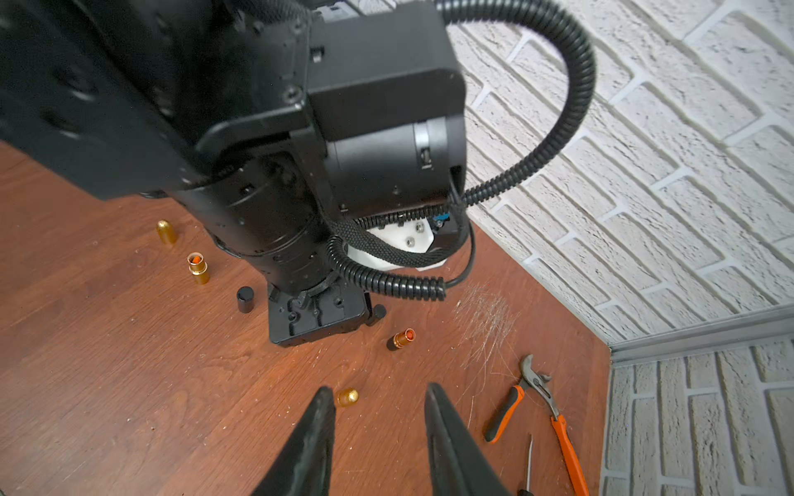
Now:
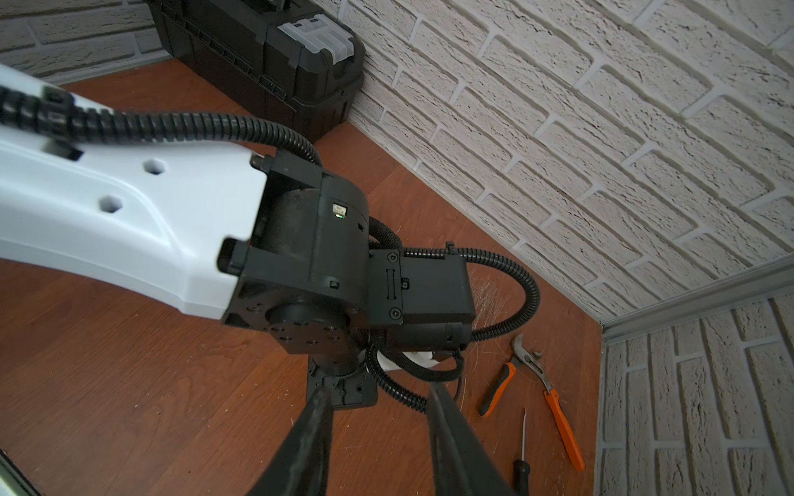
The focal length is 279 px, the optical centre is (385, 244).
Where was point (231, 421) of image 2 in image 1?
[229, 439]
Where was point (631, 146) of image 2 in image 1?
[664, 169]
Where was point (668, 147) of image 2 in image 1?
[703, 174]
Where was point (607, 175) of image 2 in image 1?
[634, 197]
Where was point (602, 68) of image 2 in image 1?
[642, 85]
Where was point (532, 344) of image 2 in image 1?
[541, 366]
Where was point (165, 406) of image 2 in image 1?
[159, 421]
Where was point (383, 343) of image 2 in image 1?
moved
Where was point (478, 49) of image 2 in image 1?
[508, 53]
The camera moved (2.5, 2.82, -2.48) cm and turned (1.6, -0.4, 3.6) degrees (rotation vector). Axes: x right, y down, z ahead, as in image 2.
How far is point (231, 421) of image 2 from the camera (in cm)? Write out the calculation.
In image 1: (229, 439)
Lens distortion: small, but non-square pixels can throw off triangulation
Estimated depth ≈ 34.1 cm
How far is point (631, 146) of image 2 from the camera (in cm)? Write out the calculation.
In image 1: (664, 169)
Lens distortion: small
Corrected for the turn = (664, 169) rotated by (-1.6, 0.4, -3.6) degrees = (661, 159)
Parallax in x = 661 - 631 = 30 px
Pixels from centre = 661 - 385 = 276 px
Depth = (focal length * move right - pixels from centre * move ahead) / parallax = (279 * 2.5 - 276 * (-2.48)) / 30 = (697.5 - (-684.48)) / 30 = 1381.98 / 30 = 46.1 cm
